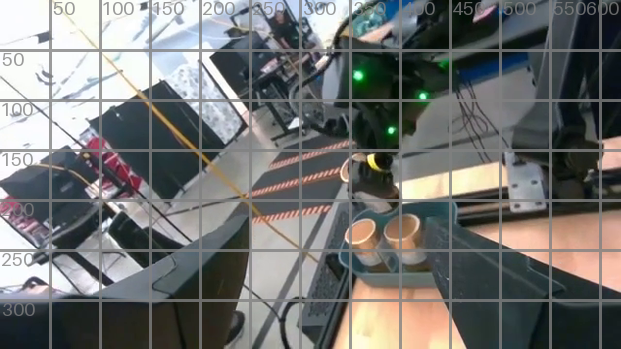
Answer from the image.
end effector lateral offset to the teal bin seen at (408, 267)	right 14 cm
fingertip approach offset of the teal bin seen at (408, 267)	33 cm
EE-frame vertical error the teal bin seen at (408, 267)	down 25 cm
